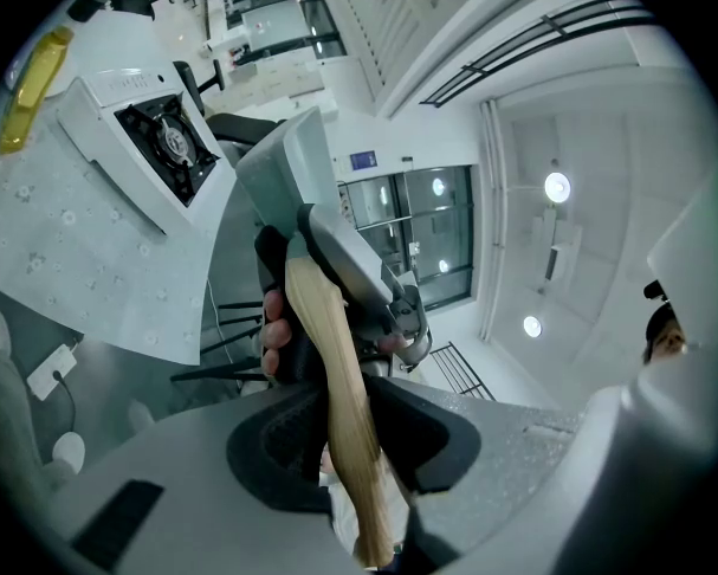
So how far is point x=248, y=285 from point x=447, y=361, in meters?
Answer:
5.184
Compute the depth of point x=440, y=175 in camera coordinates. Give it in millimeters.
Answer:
3432
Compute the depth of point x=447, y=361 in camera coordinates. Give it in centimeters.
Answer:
464.9
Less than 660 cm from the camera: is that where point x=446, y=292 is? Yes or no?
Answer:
yes
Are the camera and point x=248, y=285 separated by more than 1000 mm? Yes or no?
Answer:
yes
